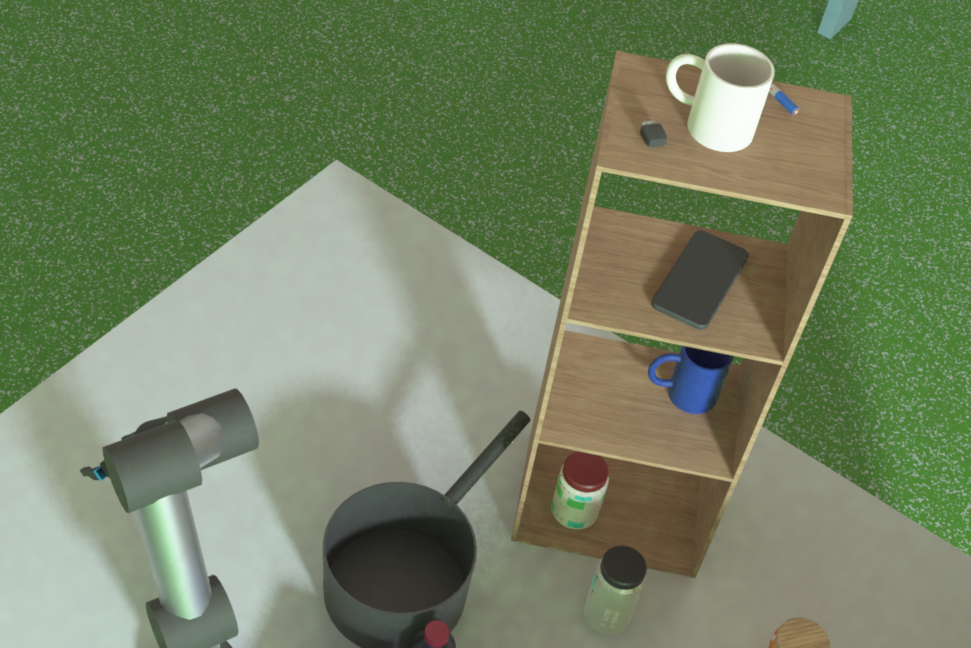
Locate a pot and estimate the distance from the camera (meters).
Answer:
[403, 555], 1.937 meters

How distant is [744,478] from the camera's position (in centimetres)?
209.0

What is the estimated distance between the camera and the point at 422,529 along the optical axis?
1.95 metres

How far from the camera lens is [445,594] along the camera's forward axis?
1.90 m

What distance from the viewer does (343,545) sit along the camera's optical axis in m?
1.93

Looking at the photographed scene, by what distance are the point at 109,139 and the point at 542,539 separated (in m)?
1.86

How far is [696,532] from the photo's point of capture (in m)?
2.00

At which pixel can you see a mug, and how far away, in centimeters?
(721, 102), 141.9 centimeters

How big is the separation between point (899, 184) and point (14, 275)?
2.16 metres

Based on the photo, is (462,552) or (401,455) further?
(401,455)

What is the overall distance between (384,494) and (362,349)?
0.34 metres

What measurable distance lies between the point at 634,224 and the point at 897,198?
201.4cm

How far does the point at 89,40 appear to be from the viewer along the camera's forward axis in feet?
11.79

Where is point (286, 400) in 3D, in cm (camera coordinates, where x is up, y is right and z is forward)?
(-11.4, -29.7, 209.2)

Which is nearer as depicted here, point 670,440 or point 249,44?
point 670,440

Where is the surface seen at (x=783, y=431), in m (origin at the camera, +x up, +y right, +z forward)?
(-0.231, 0.640, 3.010)

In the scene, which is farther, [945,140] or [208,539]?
[945,140]

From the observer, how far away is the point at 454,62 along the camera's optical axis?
12.117ft

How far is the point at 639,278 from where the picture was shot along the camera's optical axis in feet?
5.46
